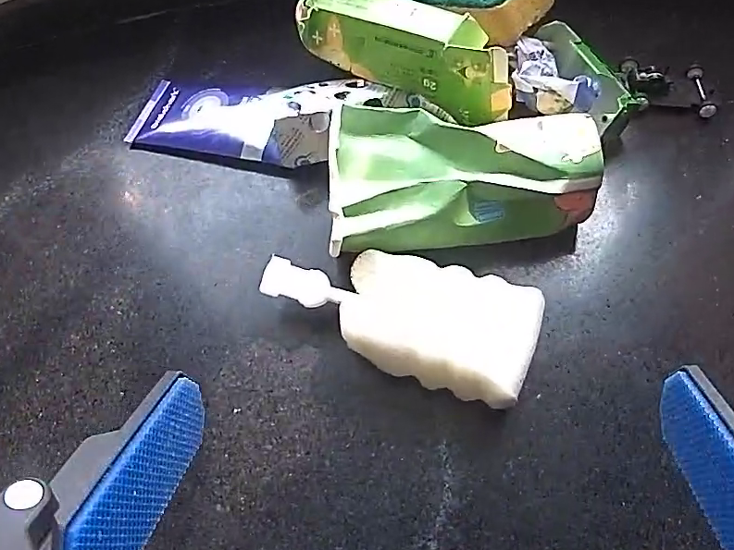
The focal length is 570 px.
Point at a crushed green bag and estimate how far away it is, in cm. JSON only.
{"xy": [466, 179], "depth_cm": 24.9}
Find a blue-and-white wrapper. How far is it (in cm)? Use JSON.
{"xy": [241, 122], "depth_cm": 31.0}
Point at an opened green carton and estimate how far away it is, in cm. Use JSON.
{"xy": [402, 50], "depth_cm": 28.1}
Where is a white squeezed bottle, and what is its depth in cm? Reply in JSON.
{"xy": [438, 330], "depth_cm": 22.5}
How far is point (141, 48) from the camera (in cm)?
36.9
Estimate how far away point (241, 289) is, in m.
0.269
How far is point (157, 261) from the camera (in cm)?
27.7
